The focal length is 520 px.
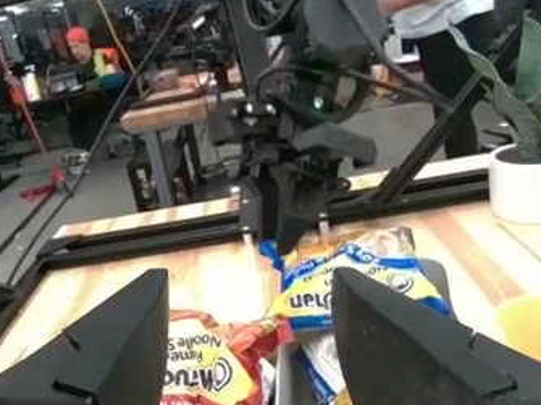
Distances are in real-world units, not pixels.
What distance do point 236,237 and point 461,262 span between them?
30.4 cm

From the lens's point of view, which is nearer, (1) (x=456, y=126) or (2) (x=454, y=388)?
(2) (x=454, y=388)

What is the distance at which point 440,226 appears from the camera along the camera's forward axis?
728 mm

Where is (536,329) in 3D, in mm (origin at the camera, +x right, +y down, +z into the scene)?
(187, 91, 397)

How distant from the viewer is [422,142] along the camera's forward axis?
76.4 cm

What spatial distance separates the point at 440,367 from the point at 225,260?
660 millimetres

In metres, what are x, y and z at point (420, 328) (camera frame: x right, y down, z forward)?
(0.021, 0.018, 0.080)

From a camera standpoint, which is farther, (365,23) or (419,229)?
(419,229)

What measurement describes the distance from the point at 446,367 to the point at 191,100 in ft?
7.082

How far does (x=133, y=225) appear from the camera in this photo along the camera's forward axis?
33.98 inches

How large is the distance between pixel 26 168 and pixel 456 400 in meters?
5.171

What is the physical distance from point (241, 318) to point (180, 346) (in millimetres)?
240

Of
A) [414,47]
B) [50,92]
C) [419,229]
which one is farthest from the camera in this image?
[50,92]

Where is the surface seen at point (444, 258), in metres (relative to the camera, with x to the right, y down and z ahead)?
(0.202, 0.067, 0.648)

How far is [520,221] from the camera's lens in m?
0.703

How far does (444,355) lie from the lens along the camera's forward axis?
2.79 inches

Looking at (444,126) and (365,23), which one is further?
(444,126)

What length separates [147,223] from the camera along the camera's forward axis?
0.859 meters

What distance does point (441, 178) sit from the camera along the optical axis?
0.832 meters

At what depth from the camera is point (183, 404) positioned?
32.3 centimetres

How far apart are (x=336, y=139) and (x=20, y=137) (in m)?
4.832

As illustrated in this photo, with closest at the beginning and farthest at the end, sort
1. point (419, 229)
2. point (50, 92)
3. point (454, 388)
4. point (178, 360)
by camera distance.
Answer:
point (454, 388) → point (178, 360) → point (419, 229) → point (50, 92)

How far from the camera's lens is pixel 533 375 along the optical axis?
6.7cm
